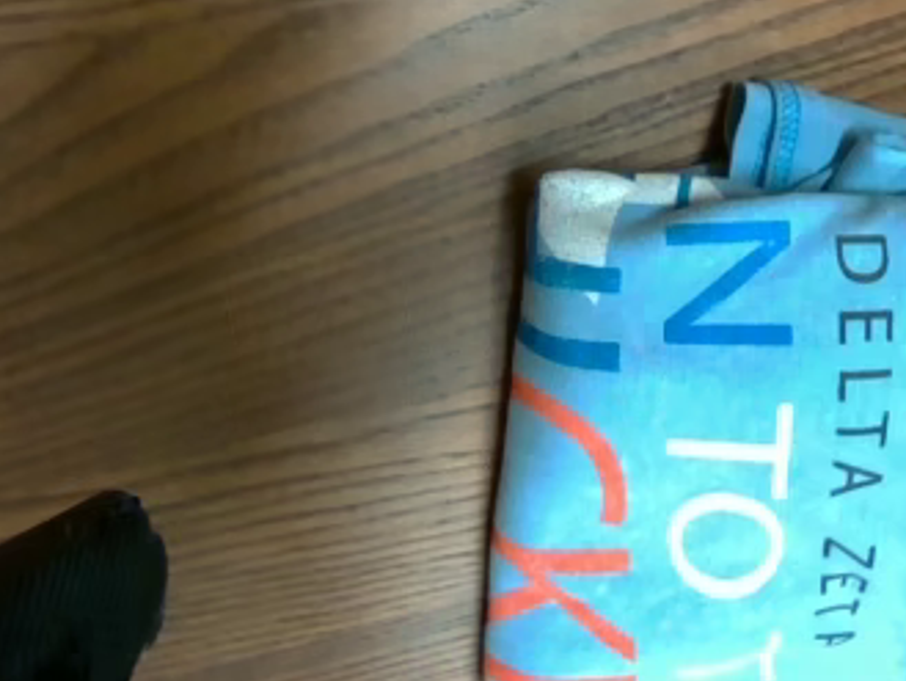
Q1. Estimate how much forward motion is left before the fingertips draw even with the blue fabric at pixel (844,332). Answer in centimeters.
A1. 13.3

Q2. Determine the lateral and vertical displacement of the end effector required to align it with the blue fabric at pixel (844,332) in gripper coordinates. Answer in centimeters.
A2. right by 7.1; down by 5.9

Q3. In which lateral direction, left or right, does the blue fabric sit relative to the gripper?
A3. right

